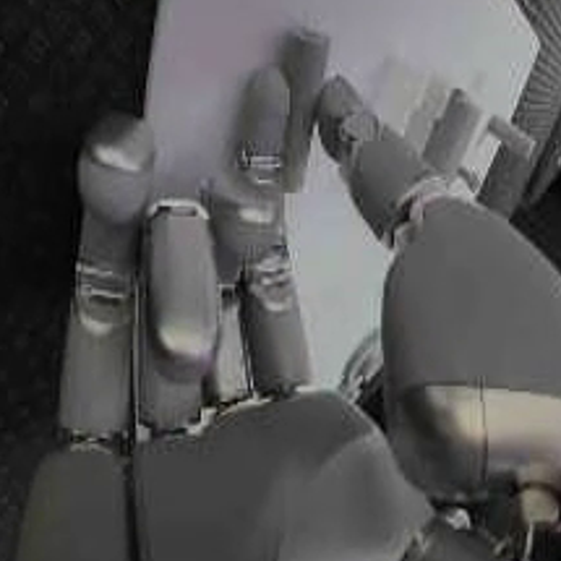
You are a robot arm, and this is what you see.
the surface at [363, 37] z distance from camera: 13cm
the surface at [19, 301] ↔ the surface at [314, 97] distance: 13cm
distance camera to the surface at [322, 330]: 27cm
depth of the surface at [19, 301]: 11cm
lens-to-surface at [272, 131] distance: 12cm
the surface at [272, 131] to the surface at [330, 1] dist: 5cm
